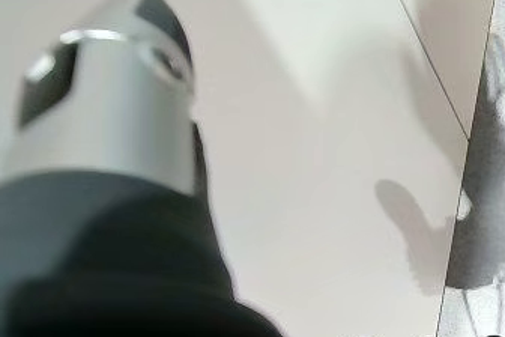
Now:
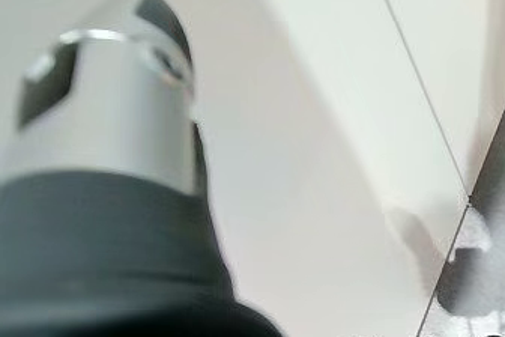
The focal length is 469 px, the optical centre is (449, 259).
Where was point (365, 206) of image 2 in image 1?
[373, 153]
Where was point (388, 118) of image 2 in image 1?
[378, 51]
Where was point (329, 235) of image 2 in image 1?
[344, 185]
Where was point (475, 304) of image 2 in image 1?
[494, 250]
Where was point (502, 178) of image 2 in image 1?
[496, 117]
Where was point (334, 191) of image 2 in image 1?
[340, 136]
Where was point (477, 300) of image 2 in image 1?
[494, 246]
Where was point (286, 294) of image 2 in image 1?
[315, 250]
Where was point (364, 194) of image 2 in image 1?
[369, 140]
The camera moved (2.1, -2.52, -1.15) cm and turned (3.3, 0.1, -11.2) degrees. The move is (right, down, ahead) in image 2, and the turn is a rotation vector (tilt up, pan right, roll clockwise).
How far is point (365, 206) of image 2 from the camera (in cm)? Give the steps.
In image 1: (373, 153)
Lens distortion: small
With the camera's turn undone = (373, 153) rotated by (-3.3, -0.1, 11.2) degrees = (392, 168)
Disparity in y = 168 - 206 = -38 px
Pixels from centre = 168 - 259 = -91 px
Depth = (focal length * move down - pixels from centre * move ahead) / disparity = (469 * (-2.52) - (-91) * (-1.15)) / (-38) = (-1181.88 - 104.65) / (-38) = -1286.53 / (-38) = 33.9 cm
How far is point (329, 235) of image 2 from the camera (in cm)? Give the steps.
In image 1: (344, 185)
Lens distortion: small
With the camera's turn undone = (344, 185) rotated by (-3.3, -0.1, 11.2) degrees = (358, 193)
Disparity in y = 193 - 235 = -42 px
Pixels from centre = 193 - 259 = -66 px
Depth = (focal length * move down - pixels from centre * move ahead) / disparity = (469 * (-2.52) - (-66) * (-1.15)) / (-42) = (-1181.88 - 75.9) / (-42) = -1257.78 / (-42) = 29.9 cm
